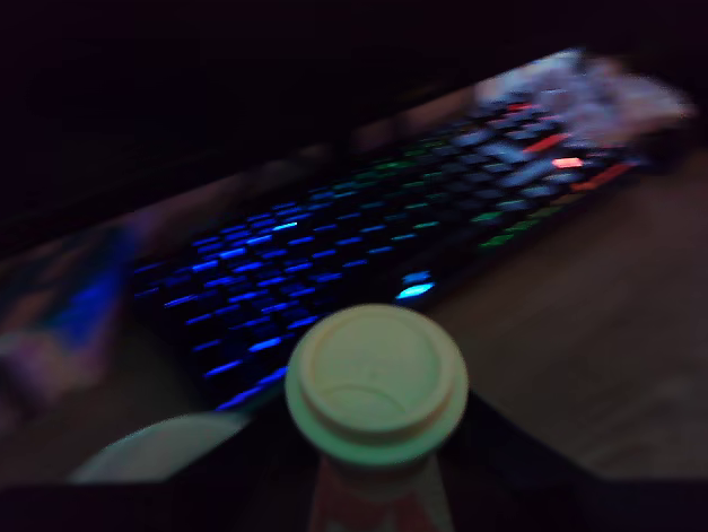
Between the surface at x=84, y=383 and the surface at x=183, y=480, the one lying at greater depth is the surface at x=84, y=383.
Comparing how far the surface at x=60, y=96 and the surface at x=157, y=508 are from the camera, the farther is the surface at x=60, y=96.
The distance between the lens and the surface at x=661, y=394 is 26.1 cm.
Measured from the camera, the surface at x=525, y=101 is 44.3 cm away.
